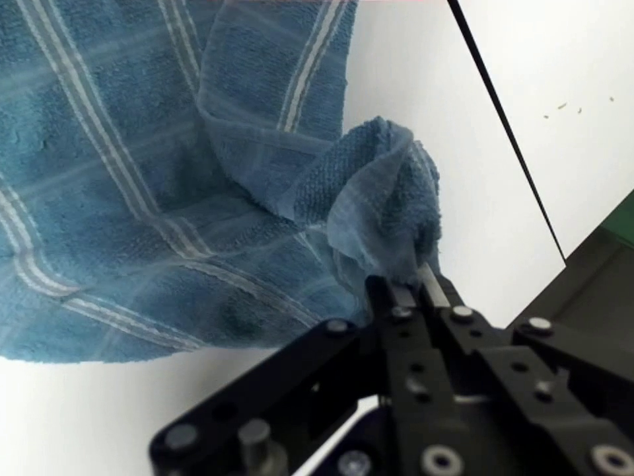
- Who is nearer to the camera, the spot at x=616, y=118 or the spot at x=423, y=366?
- That would be the spot at x=423, y=366.
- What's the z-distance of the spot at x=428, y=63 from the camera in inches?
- Close to 12.4 inches.
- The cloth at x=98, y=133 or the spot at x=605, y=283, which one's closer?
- The cloth at x=98, y=133.
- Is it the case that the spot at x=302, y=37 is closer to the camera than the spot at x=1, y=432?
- Yes.
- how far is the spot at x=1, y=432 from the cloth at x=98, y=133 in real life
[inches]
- Looks like 8.4 inches.
